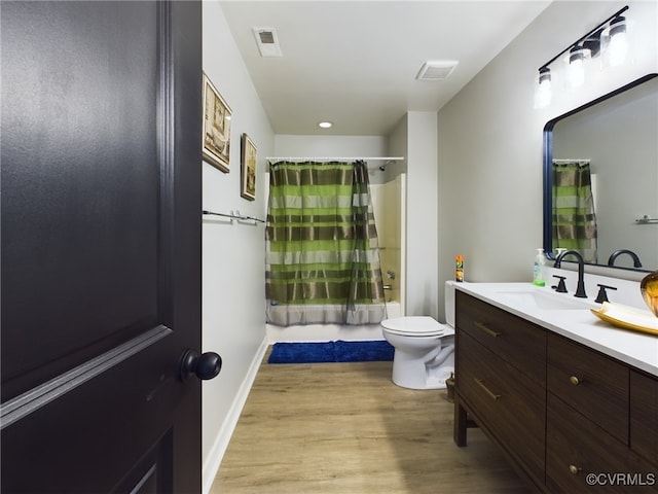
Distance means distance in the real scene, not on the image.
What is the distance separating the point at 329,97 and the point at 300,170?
2.51ft

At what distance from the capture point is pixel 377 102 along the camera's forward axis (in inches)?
106

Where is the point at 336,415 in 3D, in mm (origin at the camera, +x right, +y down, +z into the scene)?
(48, 1051, 1913)

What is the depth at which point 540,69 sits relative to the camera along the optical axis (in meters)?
1.57

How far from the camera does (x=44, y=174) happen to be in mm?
323

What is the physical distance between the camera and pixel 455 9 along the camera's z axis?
61.5 inches

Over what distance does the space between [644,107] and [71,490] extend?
183 cm

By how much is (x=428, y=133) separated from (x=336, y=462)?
271 centimetres

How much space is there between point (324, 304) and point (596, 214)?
2.30 metres

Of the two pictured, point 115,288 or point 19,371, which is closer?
point 19,371

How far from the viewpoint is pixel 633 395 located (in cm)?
69

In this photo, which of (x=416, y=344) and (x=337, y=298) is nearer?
(x=416, y=344)

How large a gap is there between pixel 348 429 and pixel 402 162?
2.38 m

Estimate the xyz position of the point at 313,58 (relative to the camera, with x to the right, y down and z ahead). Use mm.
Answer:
(-103, -1224, 1985)

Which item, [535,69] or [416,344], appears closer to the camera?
[535,69]

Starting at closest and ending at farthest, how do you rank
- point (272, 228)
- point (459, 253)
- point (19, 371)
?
1. point (19, 371)
2. point (459, 253)
3. point (272, 228)

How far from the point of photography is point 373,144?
3654 mm

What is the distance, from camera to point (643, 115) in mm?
1130

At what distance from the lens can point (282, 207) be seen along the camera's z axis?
3080 mm

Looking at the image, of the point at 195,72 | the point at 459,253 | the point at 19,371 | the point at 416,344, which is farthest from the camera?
the point at 459,253

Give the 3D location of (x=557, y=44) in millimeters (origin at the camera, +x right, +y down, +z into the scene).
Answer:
(1133, -1001, 1516)

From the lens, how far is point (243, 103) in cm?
205

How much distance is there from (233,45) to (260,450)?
225cm
